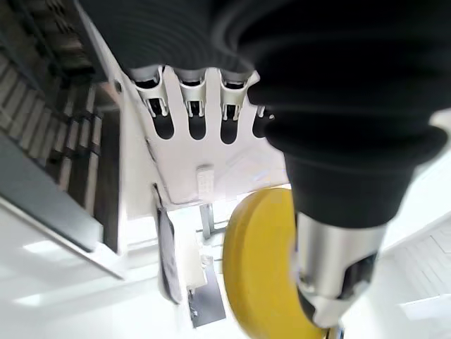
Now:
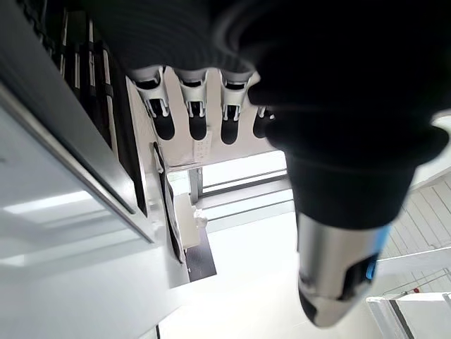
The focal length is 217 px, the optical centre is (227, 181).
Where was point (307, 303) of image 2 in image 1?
on the gripper
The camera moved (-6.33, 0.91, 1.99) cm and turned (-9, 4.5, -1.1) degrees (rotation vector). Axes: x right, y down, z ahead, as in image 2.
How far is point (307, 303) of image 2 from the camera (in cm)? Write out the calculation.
In image 1: it moves with the camera, so can't triangulate
Depth by eye ≈ 8.7 cm
